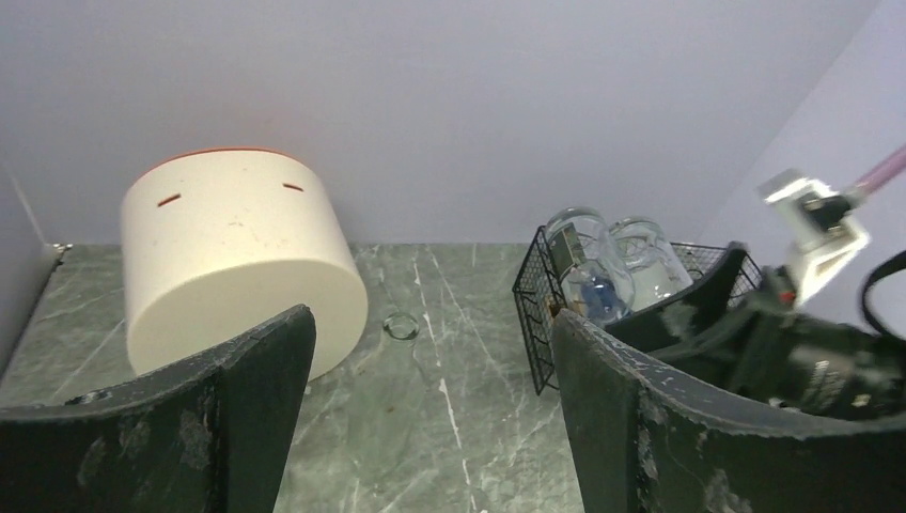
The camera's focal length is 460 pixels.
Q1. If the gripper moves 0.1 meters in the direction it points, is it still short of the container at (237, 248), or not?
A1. Yes.

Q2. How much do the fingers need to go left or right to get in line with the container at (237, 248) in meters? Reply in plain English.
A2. Laterally, the container at (237, 248) lies away from the gripper tips by 0.180 meters left.

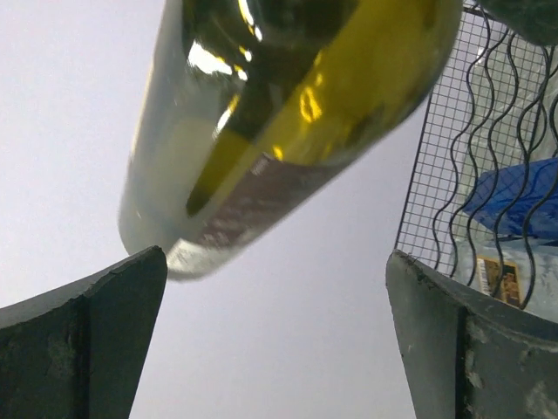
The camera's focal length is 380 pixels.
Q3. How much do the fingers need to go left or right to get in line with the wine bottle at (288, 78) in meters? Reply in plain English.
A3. Laterally, the wine bottle at (288, 78) lies away from the gripper tips by 0.006 meters right.

